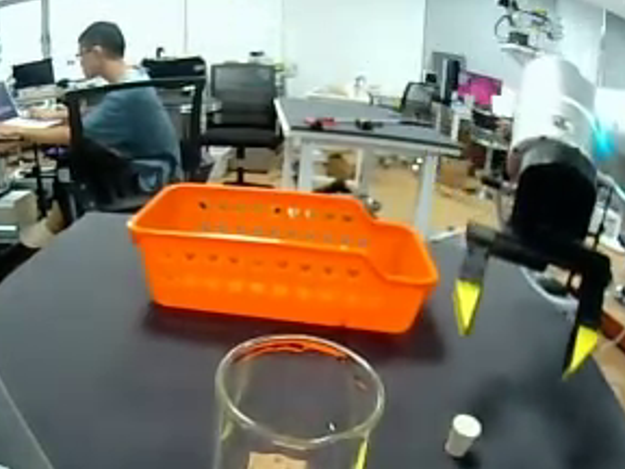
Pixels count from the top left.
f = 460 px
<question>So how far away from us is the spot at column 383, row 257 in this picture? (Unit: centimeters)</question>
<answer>It's about 54.5cm away.</answer>
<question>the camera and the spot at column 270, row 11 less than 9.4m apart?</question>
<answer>Yes</answer>
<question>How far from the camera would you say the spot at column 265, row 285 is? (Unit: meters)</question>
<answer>It's about 0.421m away.</answer>
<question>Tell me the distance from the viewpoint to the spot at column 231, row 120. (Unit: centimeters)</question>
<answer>It's 322.6cm away.</answer>
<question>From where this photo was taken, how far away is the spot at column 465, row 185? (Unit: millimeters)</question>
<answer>The depth is 4521mm.</answer>
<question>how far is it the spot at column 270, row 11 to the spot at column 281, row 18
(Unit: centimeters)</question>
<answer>That's roughly 13.9cm.</answer>
